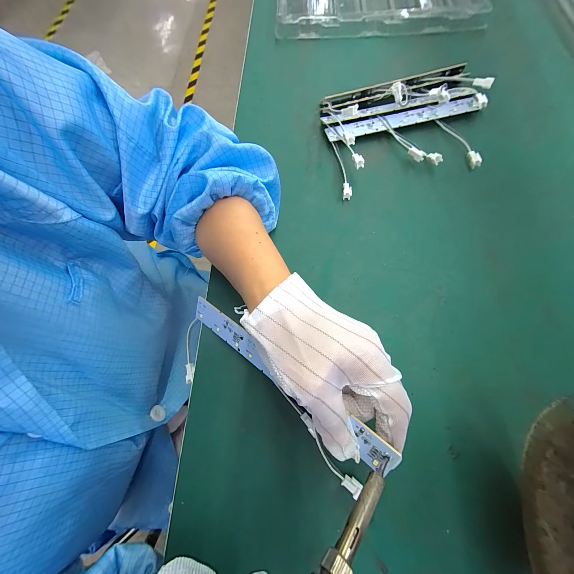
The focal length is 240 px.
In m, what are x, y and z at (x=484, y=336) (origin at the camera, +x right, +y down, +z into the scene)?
(0.180, 0.045, 0.221)

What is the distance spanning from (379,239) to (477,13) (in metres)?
0.403

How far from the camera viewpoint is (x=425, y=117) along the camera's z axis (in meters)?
0.302

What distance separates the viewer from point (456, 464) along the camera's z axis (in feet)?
0.620

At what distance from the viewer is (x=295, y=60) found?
0.392 m

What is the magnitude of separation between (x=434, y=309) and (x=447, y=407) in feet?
0.277

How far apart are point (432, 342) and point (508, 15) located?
499 mm

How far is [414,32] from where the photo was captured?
0.366 meters

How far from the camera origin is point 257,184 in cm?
21.0

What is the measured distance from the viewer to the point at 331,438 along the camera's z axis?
15.8cm

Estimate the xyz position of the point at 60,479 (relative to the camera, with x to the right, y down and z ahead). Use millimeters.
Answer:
(-164, 140, 175)

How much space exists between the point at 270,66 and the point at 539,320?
52.4 centimetres

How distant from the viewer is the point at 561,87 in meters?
0.312

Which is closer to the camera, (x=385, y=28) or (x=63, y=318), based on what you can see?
(x=63, y=318)

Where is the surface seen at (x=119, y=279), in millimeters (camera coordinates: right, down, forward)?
(-168, -7, 244)

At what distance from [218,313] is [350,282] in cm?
13.2

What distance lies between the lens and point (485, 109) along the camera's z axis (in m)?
0.303

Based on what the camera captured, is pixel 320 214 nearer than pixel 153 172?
No

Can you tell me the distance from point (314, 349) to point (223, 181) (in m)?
0.141

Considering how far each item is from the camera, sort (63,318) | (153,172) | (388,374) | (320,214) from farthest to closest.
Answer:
1. (320,214)
2. (153,172)
3. (63,318)
4. (388,374)

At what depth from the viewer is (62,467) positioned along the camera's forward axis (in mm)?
177

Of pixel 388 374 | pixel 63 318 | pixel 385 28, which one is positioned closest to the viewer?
pixel 388 374

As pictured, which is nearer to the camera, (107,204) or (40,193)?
(40,193)
